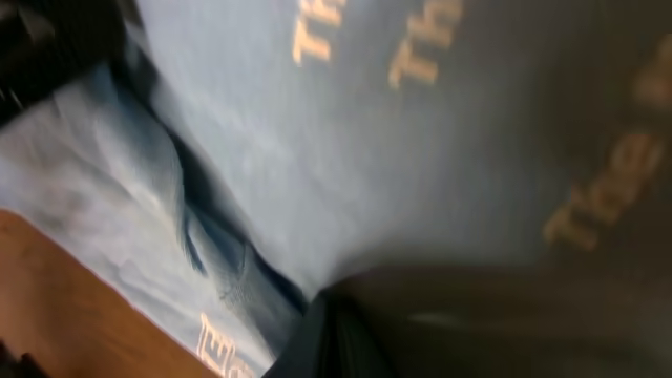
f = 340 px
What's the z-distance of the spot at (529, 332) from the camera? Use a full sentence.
In this image, the depth of the spot at (529, 332) is roughly 2.6 inches.
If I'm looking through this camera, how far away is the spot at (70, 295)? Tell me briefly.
The spot at (70, 295) is at a depth of 9.2 inches.
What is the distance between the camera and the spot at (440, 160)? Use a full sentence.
The estimated depth of the spot at (440, 160) from the camera is 2.4 inches.
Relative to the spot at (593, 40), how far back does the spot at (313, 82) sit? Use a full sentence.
Compared with the spot at (593, 40), the spot at (313, 82) is farther from the lens by 0.9 inches.
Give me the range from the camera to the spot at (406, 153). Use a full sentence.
The distance from the camera to the spot at (406, 153) is 2.6 inches.
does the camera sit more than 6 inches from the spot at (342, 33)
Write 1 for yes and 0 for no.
0
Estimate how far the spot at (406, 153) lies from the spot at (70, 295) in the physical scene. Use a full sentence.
The spot at (70, 295) and the spot at (406, 153) sit about 10.7 inches from each other.
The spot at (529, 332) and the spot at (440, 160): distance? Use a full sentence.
Taking depth into account, the spot at (529, 332) and the spot at (440, 160) are 1.5 inches apart.
